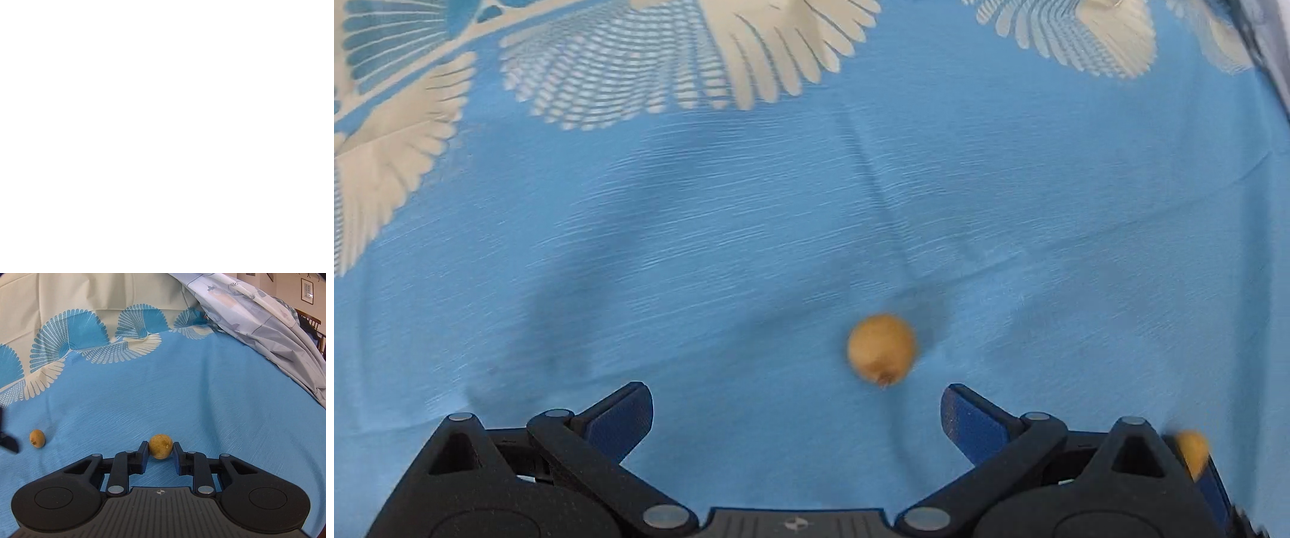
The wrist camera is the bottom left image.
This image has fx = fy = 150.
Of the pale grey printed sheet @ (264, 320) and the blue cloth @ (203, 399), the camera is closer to the blue cloth.
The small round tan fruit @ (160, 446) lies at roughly 5.0 inches from the camera.
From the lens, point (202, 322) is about 25.8 inches away.
